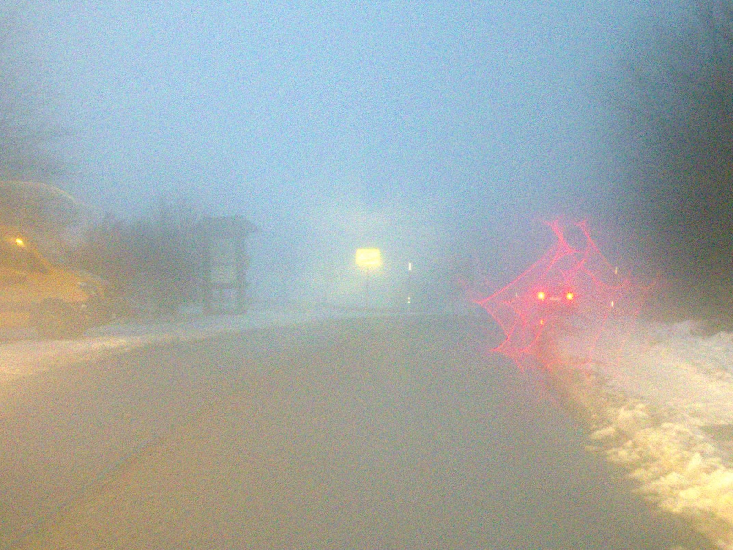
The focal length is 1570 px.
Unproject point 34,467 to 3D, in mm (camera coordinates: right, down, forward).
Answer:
(-2313, 1334, 10911)

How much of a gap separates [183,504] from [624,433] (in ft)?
16.8

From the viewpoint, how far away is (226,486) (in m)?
10.2

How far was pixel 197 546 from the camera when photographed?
8133mm

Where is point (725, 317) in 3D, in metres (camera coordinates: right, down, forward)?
(6.88, 0.80, 30.15)

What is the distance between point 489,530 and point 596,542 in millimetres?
656

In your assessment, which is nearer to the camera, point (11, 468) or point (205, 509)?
point (205, 509)

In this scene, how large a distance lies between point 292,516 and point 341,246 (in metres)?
54.5

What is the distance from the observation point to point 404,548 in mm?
8087

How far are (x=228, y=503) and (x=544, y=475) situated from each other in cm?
245

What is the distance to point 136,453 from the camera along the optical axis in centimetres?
1174

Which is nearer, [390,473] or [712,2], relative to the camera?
[390,473]

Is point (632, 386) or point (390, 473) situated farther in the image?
point (632, 386)

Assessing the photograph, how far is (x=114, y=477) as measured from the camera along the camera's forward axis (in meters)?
10.6

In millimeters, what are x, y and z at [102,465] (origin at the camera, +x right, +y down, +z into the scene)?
(-1882, 1347, 11167)

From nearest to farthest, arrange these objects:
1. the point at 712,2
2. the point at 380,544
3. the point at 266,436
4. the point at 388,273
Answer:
the point at 380,544, the point at 266,436, the point at 712,2, the point at 388,273

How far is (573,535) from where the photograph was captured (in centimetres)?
862

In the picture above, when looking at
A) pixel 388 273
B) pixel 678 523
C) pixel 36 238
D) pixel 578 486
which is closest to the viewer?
pixel 678 523

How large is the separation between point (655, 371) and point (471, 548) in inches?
487

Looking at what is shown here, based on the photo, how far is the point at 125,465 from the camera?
11303 mm

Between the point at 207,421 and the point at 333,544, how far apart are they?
222 inches

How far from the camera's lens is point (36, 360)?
2235 cm

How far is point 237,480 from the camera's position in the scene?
418 inches
